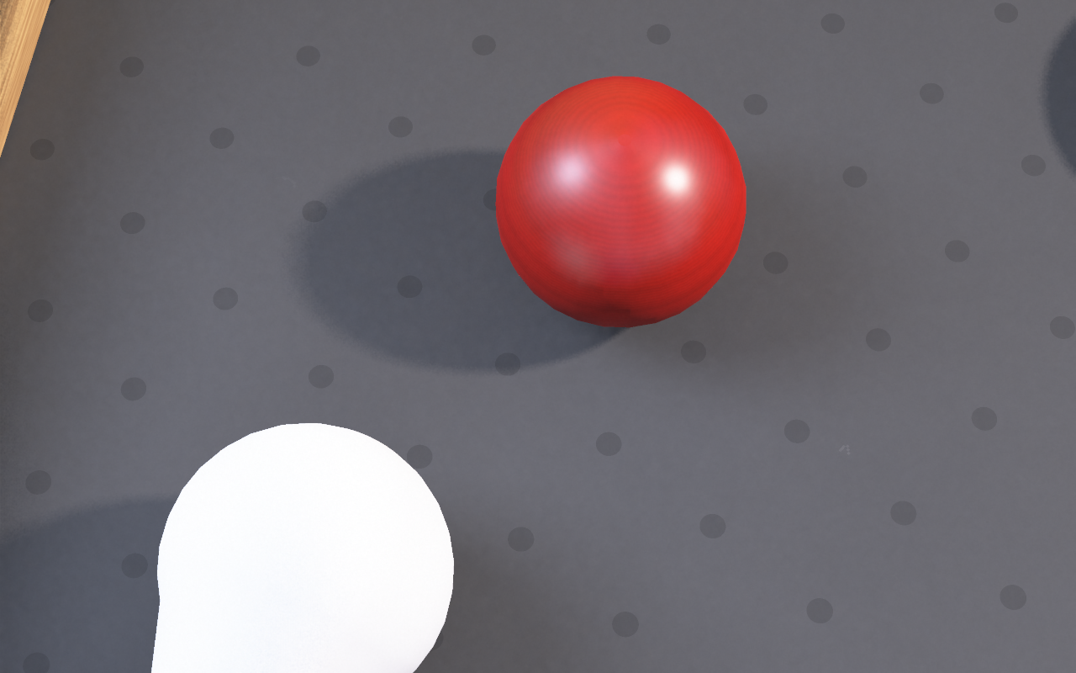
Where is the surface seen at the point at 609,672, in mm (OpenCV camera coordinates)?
(12, 56, 417)

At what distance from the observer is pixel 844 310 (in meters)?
0.445

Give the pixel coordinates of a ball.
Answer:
(620, 202)

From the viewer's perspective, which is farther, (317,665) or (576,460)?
(576,460)

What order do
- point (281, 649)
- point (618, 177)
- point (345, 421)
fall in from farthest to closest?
point (345, 421), point (618, 177), point (281, 649)

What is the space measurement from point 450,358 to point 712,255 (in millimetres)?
53

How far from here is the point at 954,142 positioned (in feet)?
1.508

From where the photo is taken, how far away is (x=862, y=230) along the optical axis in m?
0.452

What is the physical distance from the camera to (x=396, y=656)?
38.6 centimetres

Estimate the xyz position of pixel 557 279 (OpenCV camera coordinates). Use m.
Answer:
(0.003, -0.009, 0.417)

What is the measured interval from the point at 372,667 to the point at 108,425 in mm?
79

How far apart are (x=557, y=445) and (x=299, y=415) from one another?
0.045 meters

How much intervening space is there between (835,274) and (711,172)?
0.044 m

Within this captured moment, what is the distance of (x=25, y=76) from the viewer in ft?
1.521

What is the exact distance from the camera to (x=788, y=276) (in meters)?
0.448

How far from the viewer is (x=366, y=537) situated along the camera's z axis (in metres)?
0.380

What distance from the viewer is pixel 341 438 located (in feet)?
1.286

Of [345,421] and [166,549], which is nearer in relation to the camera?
[166,549]
